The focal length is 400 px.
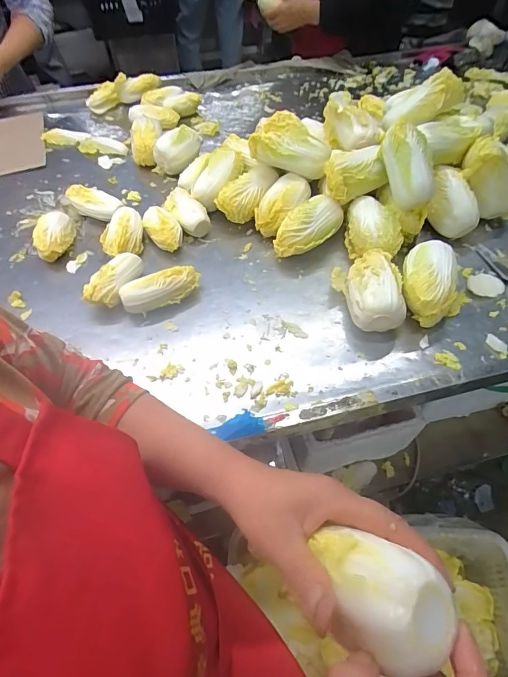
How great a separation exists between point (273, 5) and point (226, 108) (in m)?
0.30

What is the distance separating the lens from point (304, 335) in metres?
0.59

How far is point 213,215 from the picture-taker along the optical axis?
76.1 centimetres

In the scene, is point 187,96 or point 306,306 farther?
point 187,96

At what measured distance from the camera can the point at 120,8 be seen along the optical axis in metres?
1.78

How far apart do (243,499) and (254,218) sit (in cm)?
56.3

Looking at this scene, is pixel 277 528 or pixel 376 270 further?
pixel 376 270

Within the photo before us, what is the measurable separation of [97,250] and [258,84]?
0.77m

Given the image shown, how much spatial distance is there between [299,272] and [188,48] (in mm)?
2173

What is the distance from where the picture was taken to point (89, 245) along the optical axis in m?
0.71

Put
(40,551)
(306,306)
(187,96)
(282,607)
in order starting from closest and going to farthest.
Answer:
(40,551) → (306,306) → (282,607) → (187,96)

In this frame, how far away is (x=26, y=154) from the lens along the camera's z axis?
1.04 metres

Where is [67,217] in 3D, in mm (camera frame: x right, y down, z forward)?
(-342, -220, 726)

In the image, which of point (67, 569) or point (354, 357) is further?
point (354, 357)

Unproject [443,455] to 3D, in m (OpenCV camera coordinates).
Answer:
(0.513, 0.317, 1.072)

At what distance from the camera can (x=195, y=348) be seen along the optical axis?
582mm

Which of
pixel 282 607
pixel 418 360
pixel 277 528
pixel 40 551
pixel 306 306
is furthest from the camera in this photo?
pixel 282 607

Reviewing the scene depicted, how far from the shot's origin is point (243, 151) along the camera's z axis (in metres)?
0.80

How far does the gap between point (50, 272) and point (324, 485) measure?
610mm

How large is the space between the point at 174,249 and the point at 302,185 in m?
0.26

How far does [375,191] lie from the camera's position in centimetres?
71.1

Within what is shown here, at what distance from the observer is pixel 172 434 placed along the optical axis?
31.4cm

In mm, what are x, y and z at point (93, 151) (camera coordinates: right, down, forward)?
(-368, -428, 910)
